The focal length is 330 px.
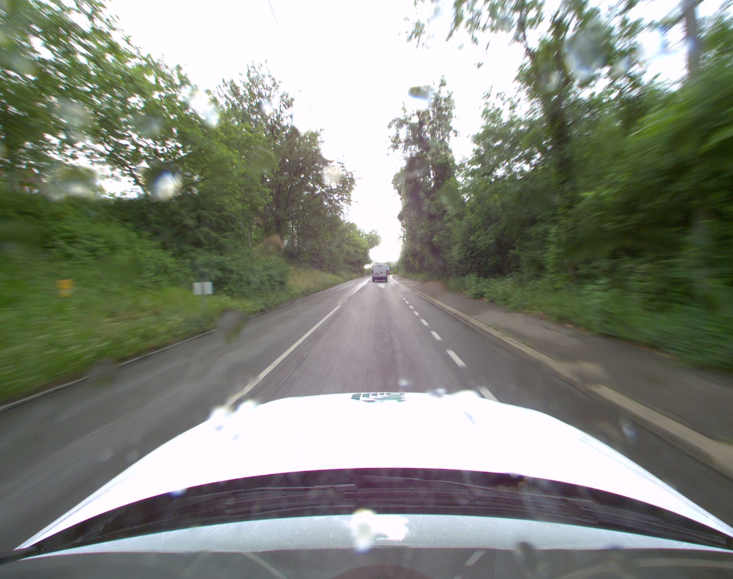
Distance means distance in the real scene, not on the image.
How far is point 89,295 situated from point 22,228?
4876 millimetres

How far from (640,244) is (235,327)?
10.8m

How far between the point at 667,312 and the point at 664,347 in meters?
1.62

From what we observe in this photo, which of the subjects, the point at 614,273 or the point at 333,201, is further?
the point at 333,201

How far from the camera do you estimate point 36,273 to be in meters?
8.65

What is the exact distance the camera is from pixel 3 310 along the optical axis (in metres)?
6.81

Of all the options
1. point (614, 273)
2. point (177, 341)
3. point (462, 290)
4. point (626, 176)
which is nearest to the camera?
point (626, 176)

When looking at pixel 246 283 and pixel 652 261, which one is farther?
pixel 246 283

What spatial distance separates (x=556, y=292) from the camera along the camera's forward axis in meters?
9.57

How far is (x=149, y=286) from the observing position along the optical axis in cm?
1151

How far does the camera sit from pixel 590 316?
656 centimetres

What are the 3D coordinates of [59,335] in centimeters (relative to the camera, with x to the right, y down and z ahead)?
(-579, 83, 641)

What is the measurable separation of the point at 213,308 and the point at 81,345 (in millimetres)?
5205

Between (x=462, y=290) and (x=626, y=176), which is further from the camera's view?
(x=462, y=290)

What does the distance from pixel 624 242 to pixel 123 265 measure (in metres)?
14.7

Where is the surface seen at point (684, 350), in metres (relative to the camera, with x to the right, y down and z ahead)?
(4.48, 0.84, 4.59)

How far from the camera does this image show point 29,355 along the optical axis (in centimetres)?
553

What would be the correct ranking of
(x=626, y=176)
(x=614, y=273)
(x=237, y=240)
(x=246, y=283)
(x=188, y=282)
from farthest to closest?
(x=237, y=240) > (x=246, y=283) > (x=188, y=282) > (x=614, y=273) > (x=626, y=176)

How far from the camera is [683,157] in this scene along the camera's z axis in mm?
4806

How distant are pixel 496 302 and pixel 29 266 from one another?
1400 centimetres

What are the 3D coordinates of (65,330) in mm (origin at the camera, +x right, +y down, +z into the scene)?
(-5544, 721, 6259)

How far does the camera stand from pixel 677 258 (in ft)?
16.1

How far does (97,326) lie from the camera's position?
717cm
